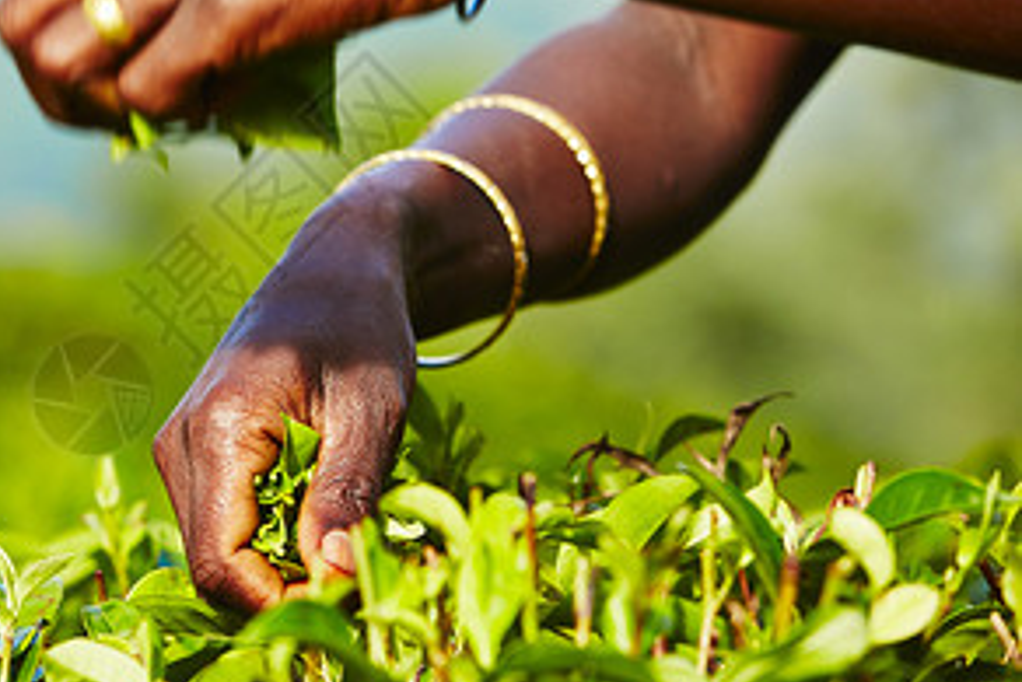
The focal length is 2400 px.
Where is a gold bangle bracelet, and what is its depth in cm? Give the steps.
Location: (502, 211)
Endpoints: (432, 152), (505, 330)
Apparent size = √((505 − 432)² + (330 − 152)²) = 192 px
Real size ≈ 6.6 cm
Distance = focal length × real size ÷ apparent size = 2400 × 6.6 ÷ 192 = 82.5 cm
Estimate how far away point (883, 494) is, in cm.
63.5
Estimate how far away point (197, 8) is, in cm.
60.3
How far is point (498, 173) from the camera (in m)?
0.820
